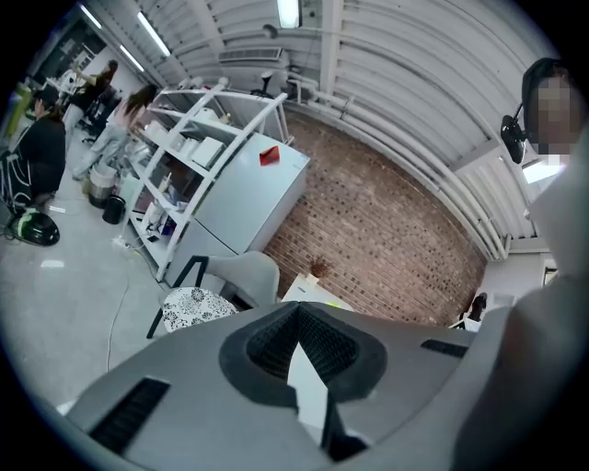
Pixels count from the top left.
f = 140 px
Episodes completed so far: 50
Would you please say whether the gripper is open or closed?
The gripper's dark jaws look open, with a gap between them.
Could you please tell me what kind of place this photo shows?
It shows an indoor workspace with a brick wall, metal shelving and several people.
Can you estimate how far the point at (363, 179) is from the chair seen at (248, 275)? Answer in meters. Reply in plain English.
Just about 1.61 metres.
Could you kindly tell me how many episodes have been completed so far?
So far, 50 episodes have been completed.
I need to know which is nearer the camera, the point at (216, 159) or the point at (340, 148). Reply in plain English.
The point at (216, 159) sits closer.
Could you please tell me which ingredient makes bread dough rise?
Yeast
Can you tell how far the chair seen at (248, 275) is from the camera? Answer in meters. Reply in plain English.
Looks like 0.84 metres.
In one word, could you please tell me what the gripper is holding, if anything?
Nothing
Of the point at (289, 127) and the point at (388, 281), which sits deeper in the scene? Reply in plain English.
The point at (289, 127) is the more distant one.
